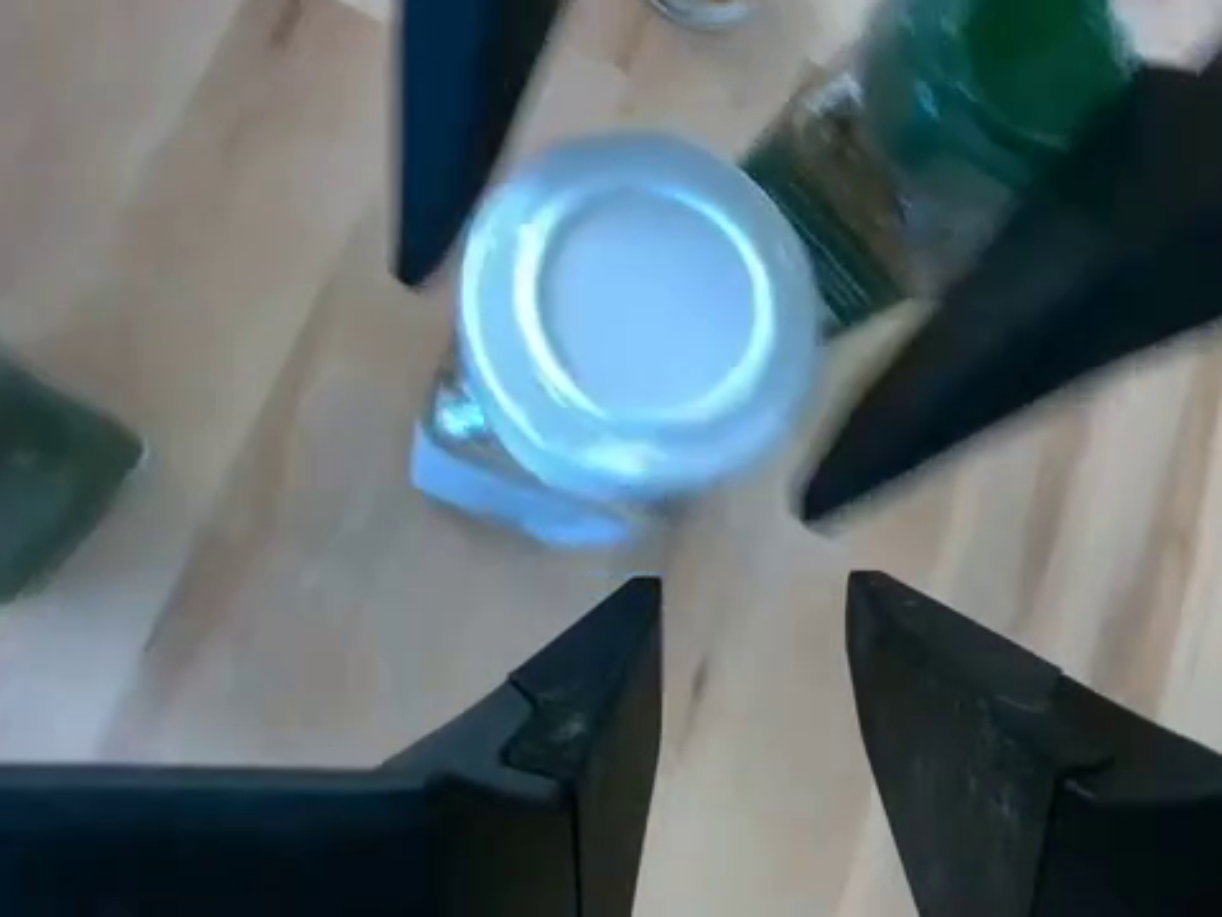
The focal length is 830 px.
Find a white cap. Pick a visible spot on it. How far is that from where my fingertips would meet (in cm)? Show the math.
Where the fingertips would meet: pixel (748, 609), depth ≈ 11.0 cm
White cap: pixel (635, 289), depth ≈ 9.6 cm
Ahead = object depth - fingertip depth = 9.6 - 11.0 = -1.4 cm
Right of the fingertips ≈ -1.4 cm
Down from the fingertips ≈ -4.0 cm
Distance = sqrt(ahead^2 + right^2 + down^2) = sqrt((-1.4)^2 + (-1.4)^2 + (-4.0)^2) = 4.5 cm
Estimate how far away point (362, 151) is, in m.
0.194
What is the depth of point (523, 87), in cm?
10.3
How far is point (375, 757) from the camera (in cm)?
18.1
